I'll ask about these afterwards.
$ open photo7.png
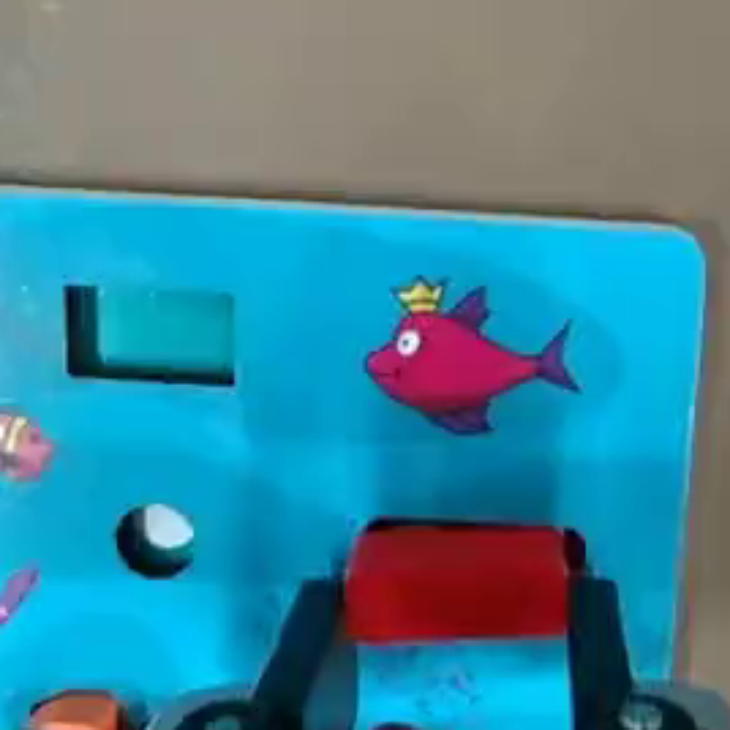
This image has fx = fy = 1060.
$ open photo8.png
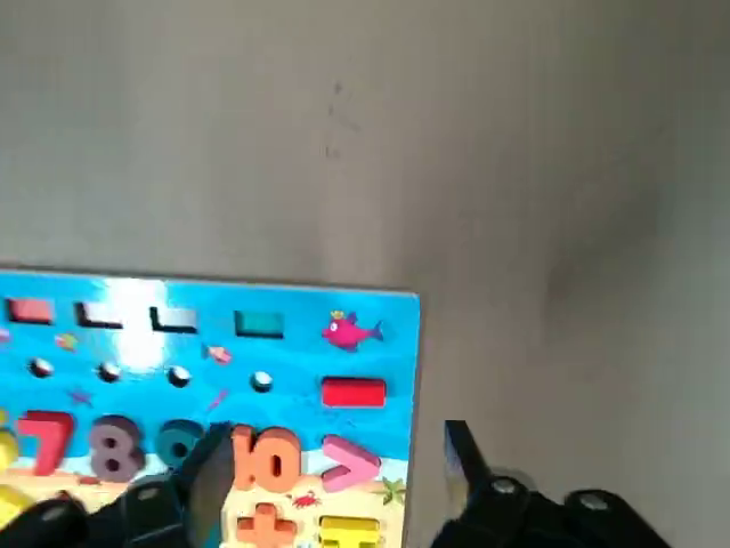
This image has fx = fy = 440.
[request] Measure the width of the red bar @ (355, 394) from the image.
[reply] 0.015 m
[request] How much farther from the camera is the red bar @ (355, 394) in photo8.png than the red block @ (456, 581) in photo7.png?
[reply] 0.078 m
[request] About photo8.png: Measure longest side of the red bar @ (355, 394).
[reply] 0.033 m
